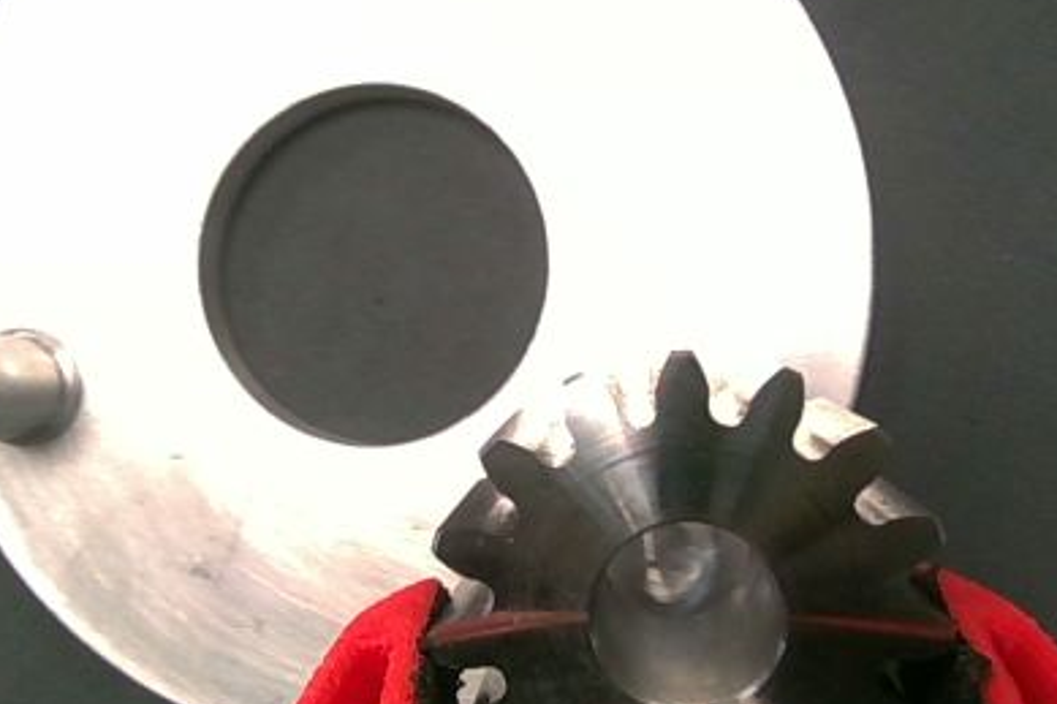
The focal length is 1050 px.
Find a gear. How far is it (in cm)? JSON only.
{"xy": [745, 634], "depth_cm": 8.1}
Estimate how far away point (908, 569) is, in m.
0.083
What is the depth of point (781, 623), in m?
0.081
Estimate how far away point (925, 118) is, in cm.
14.3
